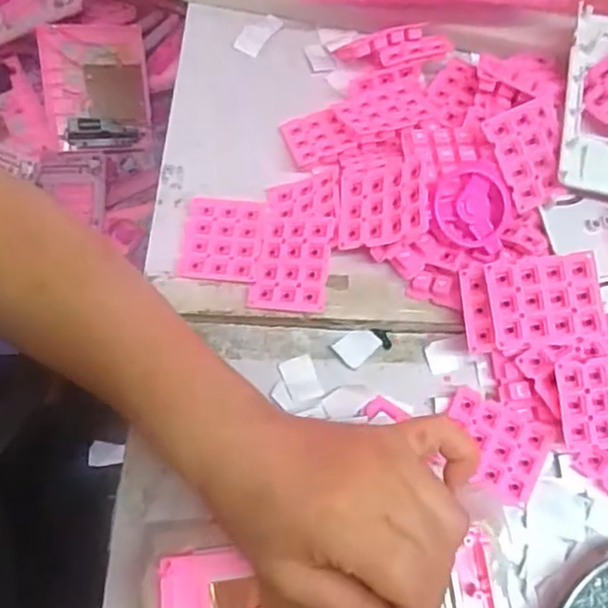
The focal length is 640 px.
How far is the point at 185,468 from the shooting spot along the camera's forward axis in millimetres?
283

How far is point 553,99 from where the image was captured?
1.324ft

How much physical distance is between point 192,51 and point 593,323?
0.35 meters

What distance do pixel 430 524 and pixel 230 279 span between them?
20.7 cm

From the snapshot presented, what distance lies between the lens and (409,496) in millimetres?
263

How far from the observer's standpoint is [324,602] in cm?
26.9

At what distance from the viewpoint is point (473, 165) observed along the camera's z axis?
0.38 metres

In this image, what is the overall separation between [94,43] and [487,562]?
81.9cm

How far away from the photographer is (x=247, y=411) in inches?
11.89

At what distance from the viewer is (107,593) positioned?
0.36 m

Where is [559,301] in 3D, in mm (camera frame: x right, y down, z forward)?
(142, -1, 359)

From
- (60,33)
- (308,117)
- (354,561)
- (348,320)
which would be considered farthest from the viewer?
(60,33)

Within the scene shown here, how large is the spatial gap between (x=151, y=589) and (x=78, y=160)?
0.69 m

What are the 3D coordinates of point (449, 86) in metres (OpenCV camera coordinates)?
(0.103, -0.154, 0.455)

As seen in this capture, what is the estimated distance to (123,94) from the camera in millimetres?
885

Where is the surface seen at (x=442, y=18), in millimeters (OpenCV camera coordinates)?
(102, -211, 475)

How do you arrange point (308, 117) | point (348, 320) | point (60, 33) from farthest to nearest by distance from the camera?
point (60, 33), point (308, 117), point (348, 320)

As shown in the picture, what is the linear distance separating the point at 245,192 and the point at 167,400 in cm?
19.0

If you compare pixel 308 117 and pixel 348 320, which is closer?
pixel 348 320

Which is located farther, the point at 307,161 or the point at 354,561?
the point at 307,161

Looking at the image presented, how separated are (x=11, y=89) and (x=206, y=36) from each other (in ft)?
1.69

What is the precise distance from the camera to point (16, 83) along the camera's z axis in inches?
35.21
